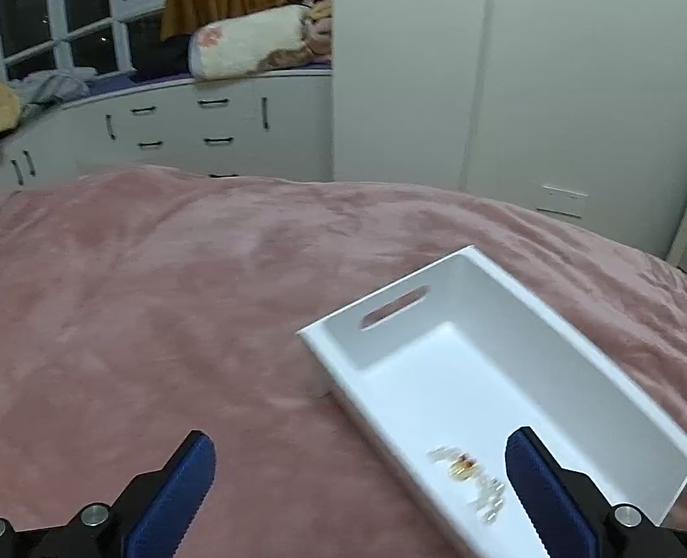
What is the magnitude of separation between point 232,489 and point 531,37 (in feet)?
3.89

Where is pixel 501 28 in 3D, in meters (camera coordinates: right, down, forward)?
(0.413, -0.696, 0.860)

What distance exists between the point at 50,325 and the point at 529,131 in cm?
123.3

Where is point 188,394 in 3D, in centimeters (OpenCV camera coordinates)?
(-15.2, 10.8, 35.2)

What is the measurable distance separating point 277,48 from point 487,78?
0.71 metres

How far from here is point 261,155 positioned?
1517 mm

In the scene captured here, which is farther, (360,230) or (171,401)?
(360,230)

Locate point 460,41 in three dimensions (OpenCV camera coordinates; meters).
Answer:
(0.285, -0.612, 0.846)

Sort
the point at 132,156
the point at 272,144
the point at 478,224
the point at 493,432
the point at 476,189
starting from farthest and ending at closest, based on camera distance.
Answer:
the point at 132,156
the point at 272,144
the point at 476,189
the point at 478,224
the point at 493,432

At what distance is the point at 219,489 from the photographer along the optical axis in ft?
0.94

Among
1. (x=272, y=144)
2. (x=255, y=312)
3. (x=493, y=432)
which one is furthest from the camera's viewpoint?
(x=272, y=144)

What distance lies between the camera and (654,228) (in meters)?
1.11

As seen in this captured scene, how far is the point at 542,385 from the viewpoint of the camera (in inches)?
12.73

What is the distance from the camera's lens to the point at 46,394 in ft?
1.06

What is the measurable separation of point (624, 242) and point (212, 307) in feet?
4.62

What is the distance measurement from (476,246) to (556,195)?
0.88m

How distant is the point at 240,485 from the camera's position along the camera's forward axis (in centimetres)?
28.9

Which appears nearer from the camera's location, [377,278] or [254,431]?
[254,431]

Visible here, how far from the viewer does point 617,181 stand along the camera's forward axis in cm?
106.3

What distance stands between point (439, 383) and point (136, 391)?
0.30 m

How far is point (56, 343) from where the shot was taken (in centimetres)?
37.7

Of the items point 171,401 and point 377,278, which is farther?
point 377,278

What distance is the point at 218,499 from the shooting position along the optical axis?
0.912 feet
